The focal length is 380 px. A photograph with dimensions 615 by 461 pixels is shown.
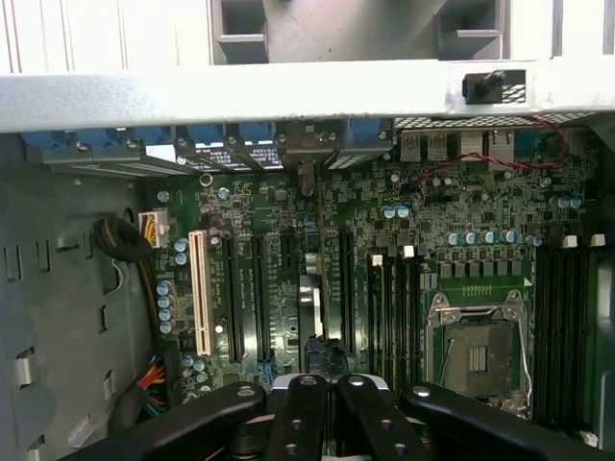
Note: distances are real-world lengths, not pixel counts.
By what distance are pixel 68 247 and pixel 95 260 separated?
0.97 inches

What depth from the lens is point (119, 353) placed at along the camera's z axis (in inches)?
8.96

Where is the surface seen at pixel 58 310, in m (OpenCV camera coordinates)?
(-0.115, 0.035, 0.173)

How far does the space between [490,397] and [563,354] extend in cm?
6.3

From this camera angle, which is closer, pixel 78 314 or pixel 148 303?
pixel 78 314

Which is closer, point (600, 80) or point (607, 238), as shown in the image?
point (600, 80)

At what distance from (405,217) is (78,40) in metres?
0.271

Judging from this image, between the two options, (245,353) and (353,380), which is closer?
(353,380)

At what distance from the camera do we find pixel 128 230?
22.5cm

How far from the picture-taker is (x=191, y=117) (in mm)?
114

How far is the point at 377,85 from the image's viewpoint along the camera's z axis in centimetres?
11.4

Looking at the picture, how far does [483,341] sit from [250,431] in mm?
236

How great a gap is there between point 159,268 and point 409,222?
18.0 cm

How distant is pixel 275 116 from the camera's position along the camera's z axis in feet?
0.377

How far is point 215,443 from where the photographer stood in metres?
0.090

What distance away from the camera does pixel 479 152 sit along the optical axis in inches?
9.42

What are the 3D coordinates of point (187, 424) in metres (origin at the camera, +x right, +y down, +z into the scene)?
(-0.027, 0.043, 0.084)

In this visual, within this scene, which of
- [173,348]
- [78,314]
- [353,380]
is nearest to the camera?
[353,380]

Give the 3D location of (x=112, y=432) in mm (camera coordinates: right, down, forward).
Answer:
(-108, 110, 208)

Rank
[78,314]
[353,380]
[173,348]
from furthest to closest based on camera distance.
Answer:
[173,348] > [78,314] > [353,380]

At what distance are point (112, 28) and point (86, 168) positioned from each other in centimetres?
16.1

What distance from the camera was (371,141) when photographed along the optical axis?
0.511ft

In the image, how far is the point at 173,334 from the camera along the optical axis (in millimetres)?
272
